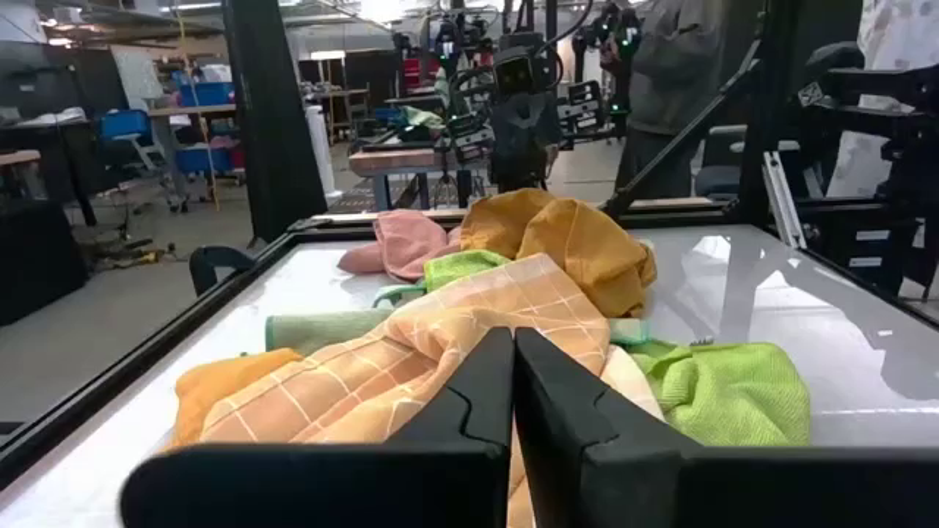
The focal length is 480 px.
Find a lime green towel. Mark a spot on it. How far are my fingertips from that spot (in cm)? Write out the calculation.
Where the fingertips would meet: at (517, 351), depth ≈ 11.0 cm
Lime green towel: at (451, 263), depth ≈ 48.3 cm
Forward = object depth - fingertip depth = 48.3 - 11.0 = 37.3 cm
Right of the fingertips ≈ -3.2 cm
Down from the fingertips ≈ -2.4 cm
Distance = √(forward² + right² + down²) = √(37.3² + (-3.2)² + (-2.4)²) = 37.5 cm
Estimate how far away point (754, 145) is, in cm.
69.6
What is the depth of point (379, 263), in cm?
64.7
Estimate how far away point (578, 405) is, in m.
0.068
